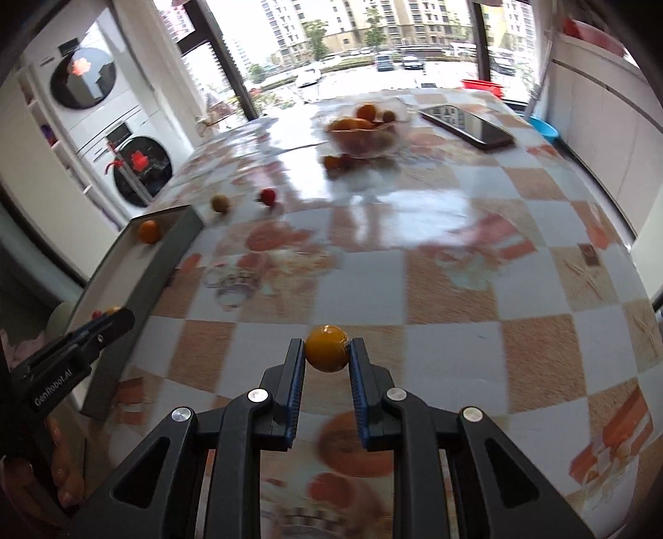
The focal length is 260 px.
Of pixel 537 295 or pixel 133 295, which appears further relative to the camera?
pixel 133 295

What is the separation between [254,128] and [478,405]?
659mm

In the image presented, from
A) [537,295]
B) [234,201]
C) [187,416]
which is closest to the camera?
[187,416]

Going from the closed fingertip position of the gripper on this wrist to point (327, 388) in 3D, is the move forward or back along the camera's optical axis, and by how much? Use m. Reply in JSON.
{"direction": "forward", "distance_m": 0.020}

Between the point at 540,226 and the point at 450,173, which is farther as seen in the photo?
the point at 450,173

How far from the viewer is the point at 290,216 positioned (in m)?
0.258

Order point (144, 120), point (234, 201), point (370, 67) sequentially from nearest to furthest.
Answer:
point (234, 201) < point (144, 120) < point (370, 67)

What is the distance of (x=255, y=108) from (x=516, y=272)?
81.26 inches

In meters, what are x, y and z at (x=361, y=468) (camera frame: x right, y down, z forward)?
(0.020, 0.103, 0.114)

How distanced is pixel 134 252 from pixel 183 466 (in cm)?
42.8

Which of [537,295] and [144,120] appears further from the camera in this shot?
[144,120]

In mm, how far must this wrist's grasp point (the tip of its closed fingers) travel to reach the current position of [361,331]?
43

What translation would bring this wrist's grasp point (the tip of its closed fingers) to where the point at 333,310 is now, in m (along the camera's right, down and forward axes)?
(0.005, -0.017, 0.050)

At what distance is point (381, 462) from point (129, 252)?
46.9cm

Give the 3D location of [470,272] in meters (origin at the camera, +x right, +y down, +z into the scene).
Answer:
(0.106, -0.008, 0.164)

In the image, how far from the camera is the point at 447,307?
0.156 meters

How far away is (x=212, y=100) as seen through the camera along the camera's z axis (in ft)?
3.986

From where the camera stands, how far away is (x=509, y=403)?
0.354 feet

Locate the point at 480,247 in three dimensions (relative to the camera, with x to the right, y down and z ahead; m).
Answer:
(0.122, -0.028, 0.173)

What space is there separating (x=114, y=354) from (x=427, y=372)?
299 millimetres

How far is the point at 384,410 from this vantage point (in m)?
0.072

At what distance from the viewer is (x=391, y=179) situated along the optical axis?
0.820ft

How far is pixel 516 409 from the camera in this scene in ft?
0.341

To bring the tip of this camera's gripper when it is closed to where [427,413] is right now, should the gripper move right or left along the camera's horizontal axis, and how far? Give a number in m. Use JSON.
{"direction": "right", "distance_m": 0.029}

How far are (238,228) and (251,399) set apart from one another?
0.239 meters

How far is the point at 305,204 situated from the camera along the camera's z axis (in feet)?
0.864

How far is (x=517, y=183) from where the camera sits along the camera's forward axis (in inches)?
7.82
